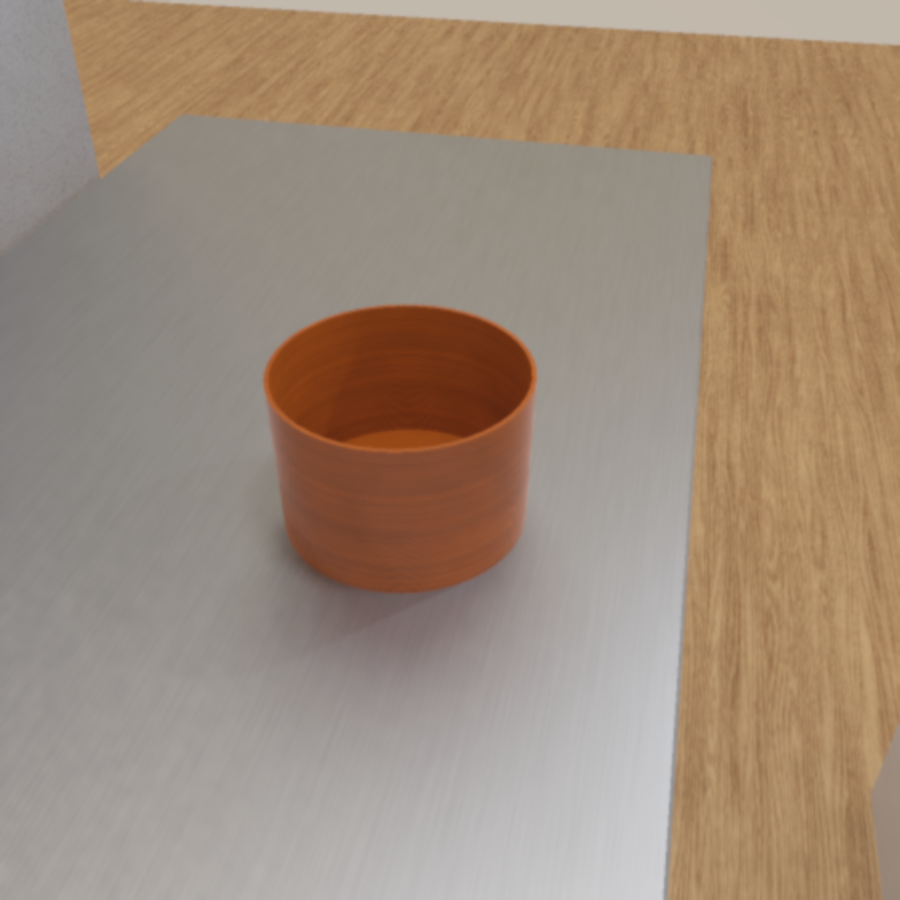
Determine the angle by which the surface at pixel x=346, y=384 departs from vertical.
about 1 degree

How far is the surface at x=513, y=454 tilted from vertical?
about 1 degree

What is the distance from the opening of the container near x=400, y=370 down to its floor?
about 8.3 centimetres

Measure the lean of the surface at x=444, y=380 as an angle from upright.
about 1 degree

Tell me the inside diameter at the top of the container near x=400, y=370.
about 13.3 centimetres

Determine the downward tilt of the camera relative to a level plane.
about 37 degrees

